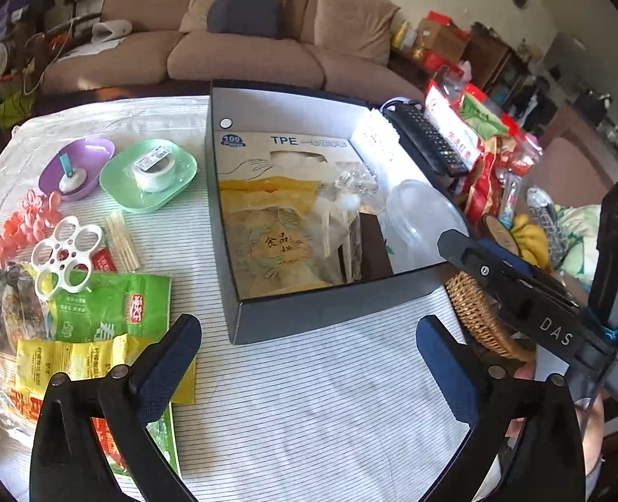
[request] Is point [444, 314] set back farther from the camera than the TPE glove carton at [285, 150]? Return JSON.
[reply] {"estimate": false}
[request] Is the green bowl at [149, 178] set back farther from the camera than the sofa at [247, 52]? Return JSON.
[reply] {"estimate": false}
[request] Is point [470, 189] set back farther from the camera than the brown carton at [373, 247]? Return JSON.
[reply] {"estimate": true}
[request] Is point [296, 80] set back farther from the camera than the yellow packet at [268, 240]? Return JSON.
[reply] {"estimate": true}
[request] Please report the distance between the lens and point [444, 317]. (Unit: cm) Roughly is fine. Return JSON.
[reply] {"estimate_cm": 33}
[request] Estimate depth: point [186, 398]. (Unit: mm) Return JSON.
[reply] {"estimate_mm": 184}
